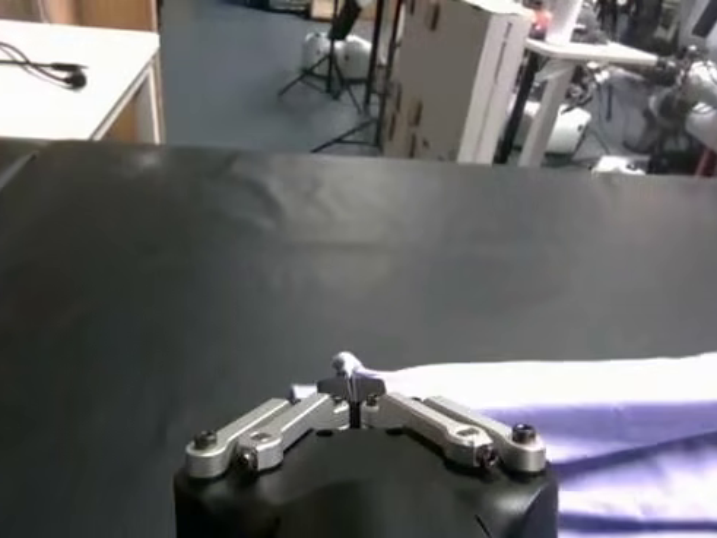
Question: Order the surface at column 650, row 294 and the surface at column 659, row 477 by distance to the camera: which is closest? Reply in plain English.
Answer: That's the surface at column 659, row 477.

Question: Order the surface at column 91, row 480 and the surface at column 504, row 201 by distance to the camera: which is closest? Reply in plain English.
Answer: That's the surface at column 91, row 480.

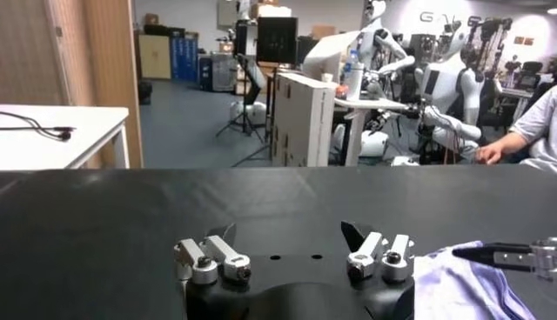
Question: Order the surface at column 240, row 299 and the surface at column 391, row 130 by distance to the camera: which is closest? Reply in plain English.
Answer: That's the surface at column 240, row 299.

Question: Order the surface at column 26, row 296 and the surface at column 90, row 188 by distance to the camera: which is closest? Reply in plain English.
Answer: That's the surface at column 26, row 296.

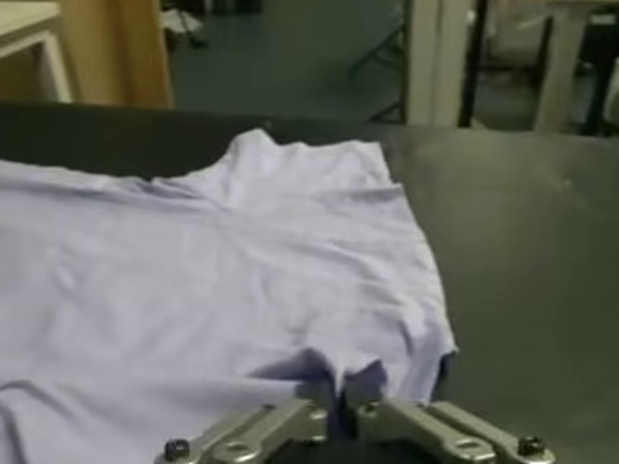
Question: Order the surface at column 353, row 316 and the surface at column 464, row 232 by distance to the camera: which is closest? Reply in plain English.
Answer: That's the surface at column 353, row 316.

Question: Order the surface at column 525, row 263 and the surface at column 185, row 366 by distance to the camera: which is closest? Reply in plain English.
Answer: That's the surface at column 185, row 366.

